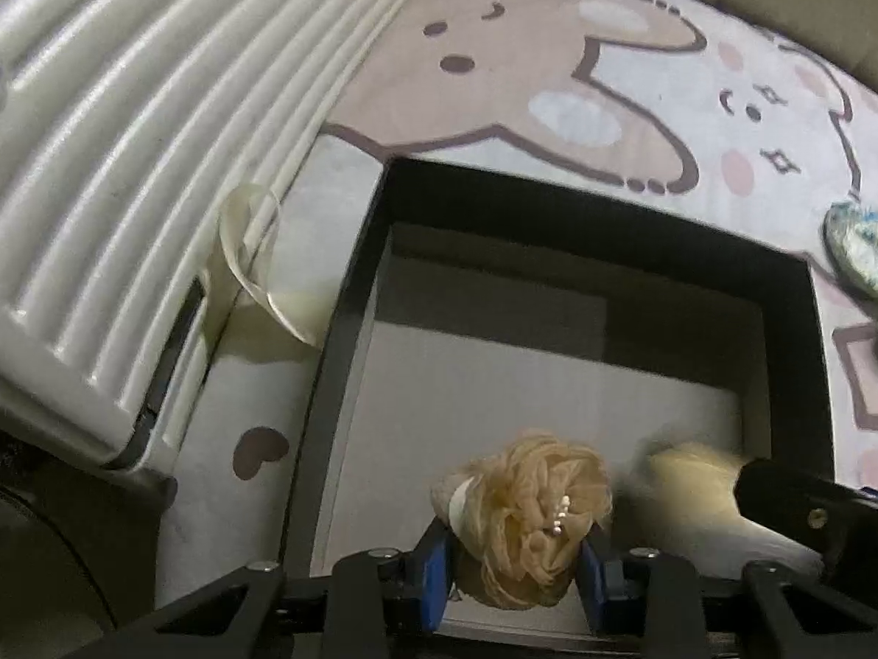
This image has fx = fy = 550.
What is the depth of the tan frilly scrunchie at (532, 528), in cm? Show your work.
True size ≈ 3.9 cm
Edge pixels: (464, 548), (611, 495)
Size in the image = √((611 − 464)² + (548 − 495)²) = 156 px
Distance from the camera = focal length × true size ÷ size in the image = 550 × 3.9 ÷ 156 = 13.8 cm
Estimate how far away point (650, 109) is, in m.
0.34
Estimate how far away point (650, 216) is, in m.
0.22
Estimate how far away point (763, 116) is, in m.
0.38
